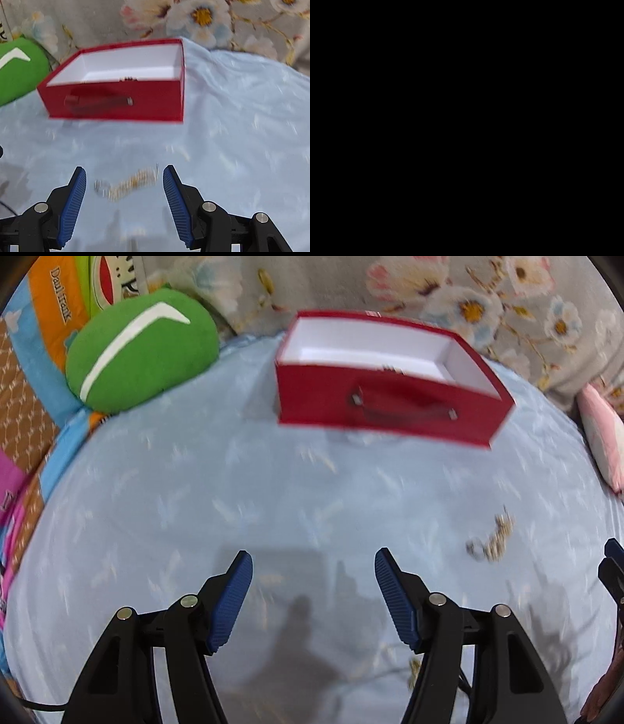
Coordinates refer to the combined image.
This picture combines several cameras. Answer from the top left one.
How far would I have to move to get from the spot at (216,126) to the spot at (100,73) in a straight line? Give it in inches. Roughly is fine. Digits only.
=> 16
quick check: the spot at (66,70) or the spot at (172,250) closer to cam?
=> spot at (172,250)
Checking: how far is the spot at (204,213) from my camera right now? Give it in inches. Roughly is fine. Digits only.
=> 3
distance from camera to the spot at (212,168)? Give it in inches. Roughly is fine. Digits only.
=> 10
